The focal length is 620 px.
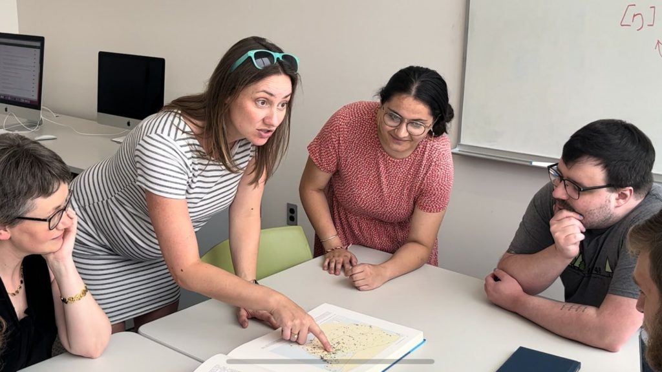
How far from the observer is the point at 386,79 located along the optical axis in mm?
3031

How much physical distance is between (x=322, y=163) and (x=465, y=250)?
1.11m

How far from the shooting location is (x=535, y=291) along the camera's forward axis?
5.82ft

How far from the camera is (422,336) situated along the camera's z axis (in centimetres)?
152

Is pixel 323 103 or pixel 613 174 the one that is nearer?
pixel 613 174

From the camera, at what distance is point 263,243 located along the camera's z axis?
2.10m

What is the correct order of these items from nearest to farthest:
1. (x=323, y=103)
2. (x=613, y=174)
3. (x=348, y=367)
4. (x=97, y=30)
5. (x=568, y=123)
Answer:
(x=348, y=367)
(x=613, y=174)
(x=568, y=123)
(x=323, y=103)
(x=97, y=30)

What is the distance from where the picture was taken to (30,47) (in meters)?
3.78

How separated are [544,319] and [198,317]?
90cm

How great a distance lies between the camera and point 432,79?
2004 millimetres

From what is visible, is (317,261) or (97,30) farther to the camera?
(97,30)

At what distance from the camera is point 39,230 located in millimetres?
1364

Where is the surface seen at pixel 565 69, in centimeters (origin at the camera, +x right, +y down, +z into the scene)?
(96, -48, 254)

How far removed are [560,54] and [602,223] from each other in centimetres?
109

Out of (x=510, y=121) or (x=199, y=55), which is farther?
(x=199, y=55)

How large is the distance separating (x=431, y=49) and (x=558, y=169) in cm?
130

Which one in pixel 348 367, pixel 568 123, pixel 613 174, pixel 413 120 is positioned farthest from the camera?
pixel 568 123

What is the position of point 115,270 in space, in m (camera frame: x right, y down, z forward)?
(-0.64, 0.25, 1.84)

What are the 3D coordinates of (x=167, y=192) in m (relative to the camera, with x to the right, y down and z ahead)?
(-0.38, 0.01, 1.47)

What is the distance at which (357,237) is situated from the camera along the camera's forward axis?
2287 millimetres

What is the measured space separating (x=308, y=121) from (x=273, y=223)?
70cm

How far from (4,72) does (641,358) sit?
3.89 meters

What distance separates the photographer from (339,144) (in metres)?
2.19
